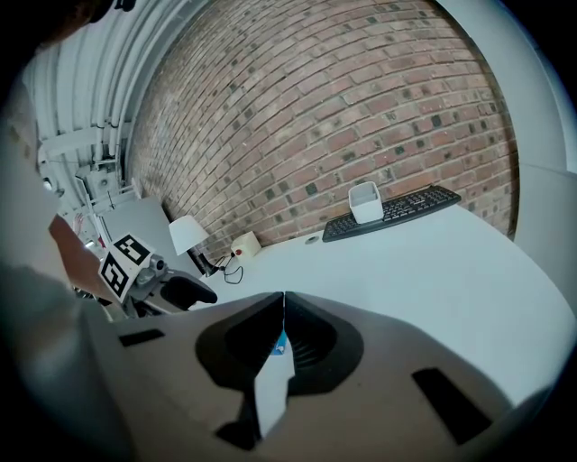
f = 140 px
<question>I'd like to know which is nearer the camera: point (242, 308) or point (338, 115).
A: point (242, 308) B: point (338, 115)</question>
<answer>A</answer>
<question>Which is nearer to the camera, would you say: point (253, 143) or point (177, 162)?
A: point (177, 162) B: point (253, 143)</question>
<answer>B</answer>
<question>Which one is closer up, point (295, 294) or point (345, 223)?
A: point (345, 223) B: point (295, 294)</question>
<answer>B</answer>
